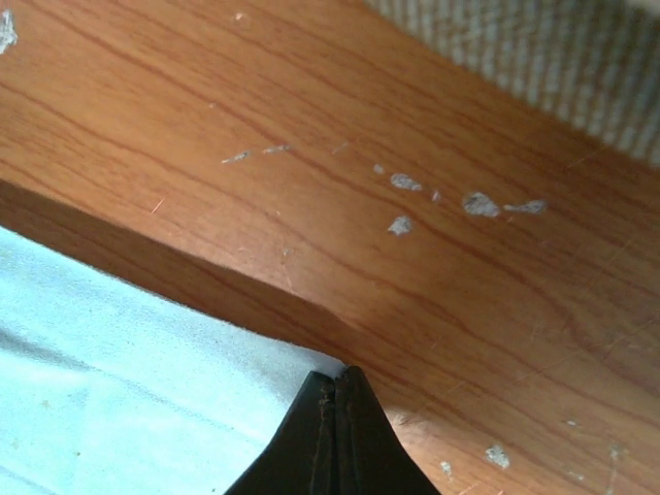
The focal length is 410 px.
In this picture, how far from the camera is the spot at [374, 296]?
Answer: Approximately 9.0 cm
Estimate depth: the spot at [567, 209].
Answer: Approximately 7.9 cm
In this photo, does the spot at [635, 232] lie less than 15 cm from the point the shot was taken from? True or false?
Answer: True
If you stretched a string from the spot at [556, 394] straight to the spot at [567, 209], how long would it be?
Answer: Approximately 4.1 cm
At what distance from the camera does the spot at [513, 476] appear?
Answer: Approximately 9.4 cm
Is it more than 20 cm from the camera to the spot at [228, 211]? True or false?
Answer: False
